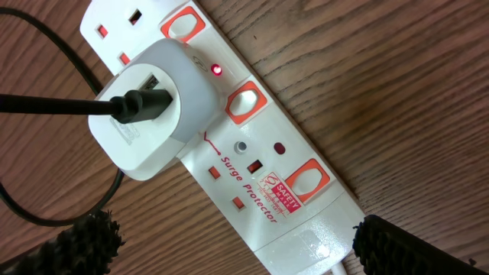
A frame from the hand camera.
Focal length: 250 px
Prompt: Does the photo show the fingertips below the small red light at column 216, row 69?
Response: yes

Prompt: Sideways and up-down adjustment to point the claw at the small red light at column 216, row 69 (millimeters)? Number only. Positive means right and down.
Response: (-14, -48)

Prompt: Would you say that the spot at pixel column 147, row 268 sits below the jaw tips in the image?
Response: yes

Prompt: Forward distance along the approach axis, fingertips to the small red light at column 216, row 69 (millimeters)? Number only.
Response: 65

